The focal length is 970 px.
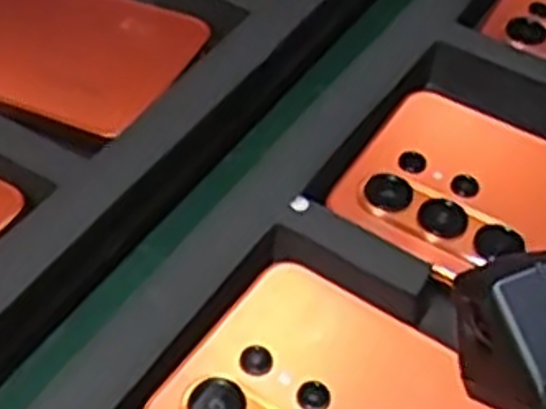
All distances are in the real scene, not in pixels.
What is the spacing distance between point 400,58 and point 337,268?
109mm

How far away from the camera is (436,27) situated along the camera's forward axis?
1.256ft

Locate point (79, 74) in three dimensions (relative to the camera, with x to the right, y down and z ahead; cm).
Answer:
(-7.4, -5.0, 36.8)

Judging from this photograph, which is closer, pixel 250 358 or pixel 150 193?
pixel 250 358

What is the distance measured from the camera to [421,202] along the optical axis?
0.332 meters

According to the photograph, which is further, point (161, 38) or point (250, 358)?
point (161, 38)

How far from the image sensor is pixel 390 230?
1.056 feet

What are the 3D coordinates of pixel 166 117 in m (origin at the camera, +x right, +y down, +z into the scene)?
(-0.038, -0.031, 0.346)

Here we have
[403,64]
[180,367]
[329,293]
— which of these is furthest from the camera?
[403,64]

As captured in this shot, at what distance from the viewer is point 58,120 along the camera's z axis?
350mm

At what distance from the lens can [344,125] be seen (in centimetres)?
35.3

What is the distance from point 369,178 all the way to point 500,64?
76mm

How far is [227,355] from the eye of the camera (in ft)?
0.948

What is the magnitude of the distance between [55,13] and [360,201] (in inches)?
6.19

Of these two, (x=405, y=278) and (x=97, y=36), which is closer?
(x=405, y=278)

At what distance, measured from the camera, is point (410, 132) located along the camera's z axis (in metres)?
0.358

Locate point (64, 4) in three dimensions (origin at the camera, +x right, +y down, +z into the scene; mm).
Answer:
(-87, -84, 403)

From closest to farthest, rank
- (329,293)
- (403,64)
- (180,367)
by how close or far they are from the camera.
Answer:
(180,367), (329,293), (403,64)

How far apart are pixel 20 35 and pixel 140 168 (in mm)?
101

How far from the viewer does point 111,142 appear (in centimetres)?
34.3

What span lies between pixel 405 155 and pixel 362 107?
0.026 m

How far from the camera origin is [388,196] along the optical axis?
33.4 centimetres

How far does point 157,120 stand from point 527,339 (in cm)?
19.0
